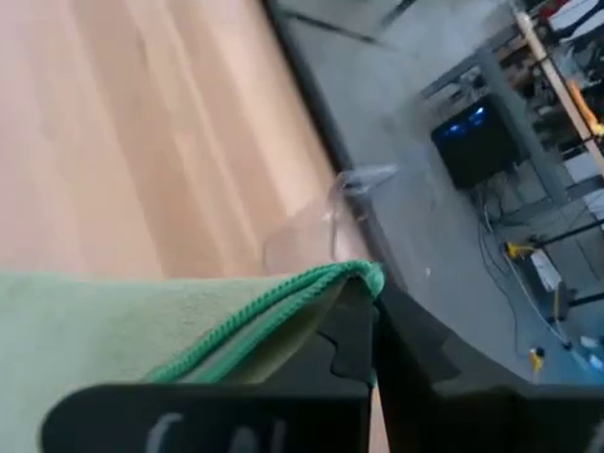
> Tell me which of point (536, 339) and point (273, 228) sits nearer to the lens. Reply in plain English.
Point (273, 228) is closer.
> Need depth of point (517, 19) from the camera. Roughly is fine. Reply in plain English.
Point (517, 19) sits about 2.5 metres away.
> Which one is closer up, point (184, 120) or point (403, 407)? Reply in plain English.
Looks like point (403, 407).
